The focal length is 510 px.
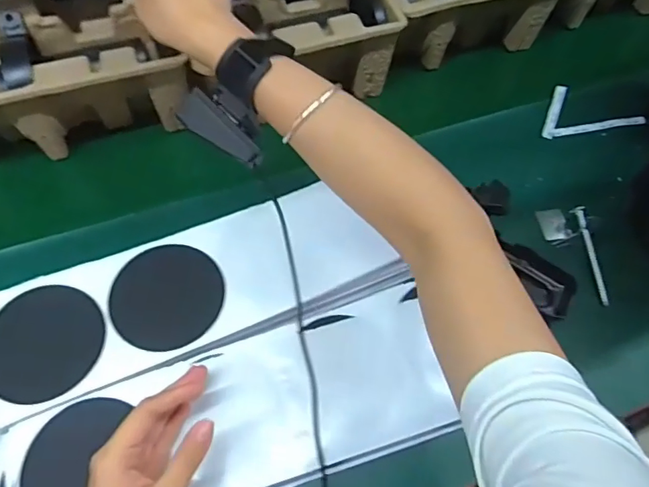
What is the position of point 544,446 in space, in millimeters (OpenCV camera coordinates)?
(94, 87, 217)

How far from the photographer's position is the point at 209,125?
391 mm

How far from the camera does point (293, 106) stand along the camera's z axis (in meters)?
0.36

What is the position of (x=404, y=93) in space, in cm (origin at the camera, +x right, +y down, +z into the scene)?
(10.6, -19.8, 67.3)

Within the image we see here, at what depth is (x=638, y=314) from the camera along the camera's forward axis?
0.48 meters

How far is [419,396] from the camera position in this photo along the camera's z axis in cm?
41.0

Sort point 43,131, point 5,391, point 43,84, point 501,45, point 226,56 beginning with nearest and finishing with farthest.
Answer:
point 226,56
point 5,391
point 43,84
point 43,131
point 501,45

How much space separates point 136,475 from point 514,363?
0.809 ft

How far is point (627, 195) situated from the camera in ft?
1.78

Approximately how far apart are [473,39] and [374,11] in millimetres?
184

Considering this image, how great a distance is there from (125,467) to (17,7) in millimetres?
467

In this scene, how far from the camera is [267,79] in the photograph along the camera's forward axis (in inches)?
14.31

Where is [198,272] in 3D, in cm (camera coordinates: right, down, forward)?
(-11.1, 2.6, 45.5)

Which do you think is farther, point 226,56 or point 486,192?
point 486,192

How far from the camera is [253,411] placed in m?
0.41

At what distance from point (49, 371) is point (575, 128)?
602 mm

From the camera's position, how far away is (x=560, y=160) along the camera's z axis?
1.905ft

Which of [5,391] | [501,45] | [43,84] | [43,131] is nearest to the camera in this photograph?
[5,391]

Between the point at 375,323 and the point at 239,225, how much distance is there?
0.509 ft

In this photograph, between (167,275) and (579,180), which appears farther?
(579,180)

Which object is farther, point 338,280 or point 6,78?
point 6,78

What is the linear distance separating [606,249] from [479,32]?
33.9cm

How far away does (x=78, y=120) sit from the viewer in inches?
22.72
